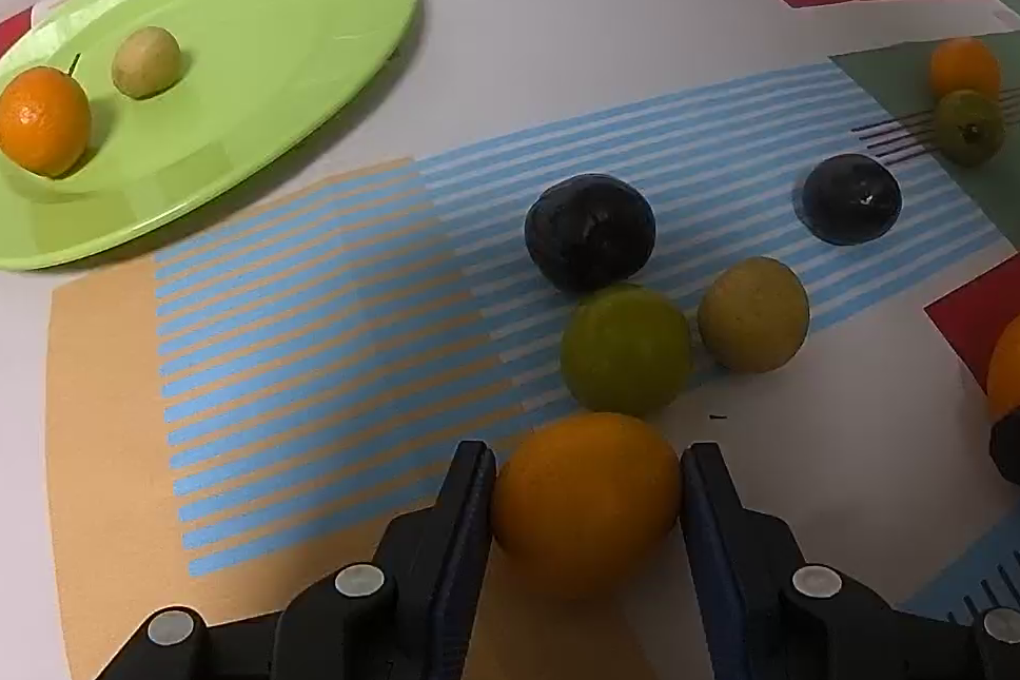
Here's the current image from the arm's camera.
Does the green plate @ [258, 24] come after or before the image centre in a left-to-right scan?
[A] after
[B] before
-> B
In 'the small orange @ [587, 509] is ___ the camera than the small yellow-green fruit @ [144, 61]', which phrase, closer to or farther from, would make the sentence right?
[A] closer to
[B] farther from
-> A
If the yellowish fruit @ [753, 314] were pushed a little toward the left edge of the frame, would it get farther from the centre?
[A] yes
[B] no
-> B
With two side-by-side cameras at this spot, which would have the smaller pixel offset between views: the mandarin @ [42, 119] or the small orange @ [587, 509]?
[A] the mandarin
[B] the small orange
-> A
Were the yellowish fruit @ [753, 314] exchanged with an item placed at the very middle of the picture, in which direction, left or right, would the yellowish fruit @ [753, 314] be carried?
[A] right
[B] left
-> B
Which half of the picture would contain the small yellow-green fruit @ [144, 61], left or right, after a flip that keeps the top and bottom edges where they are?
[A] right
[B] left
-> A
